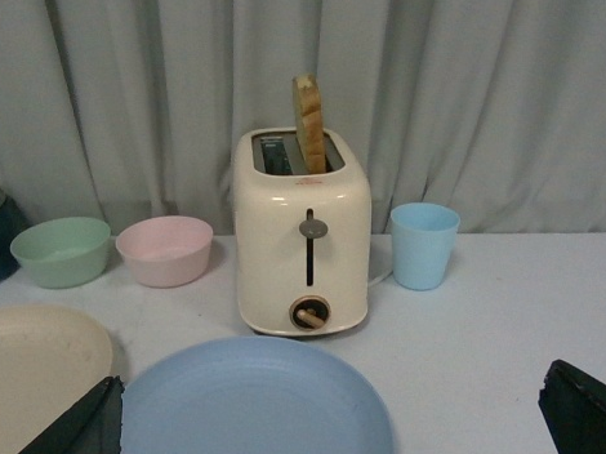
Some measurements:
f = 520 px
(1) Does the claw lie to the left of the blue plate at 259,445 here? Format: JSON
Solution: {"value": false}
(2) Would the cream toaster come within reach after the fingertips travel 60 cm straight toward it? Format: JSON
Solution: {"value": true}
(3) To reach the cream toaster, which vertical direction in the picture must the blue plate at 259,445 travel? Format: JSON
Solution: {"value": "up"}
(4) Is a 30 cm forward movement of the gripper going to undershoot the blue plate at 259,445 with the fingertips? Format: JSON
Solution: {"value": false}
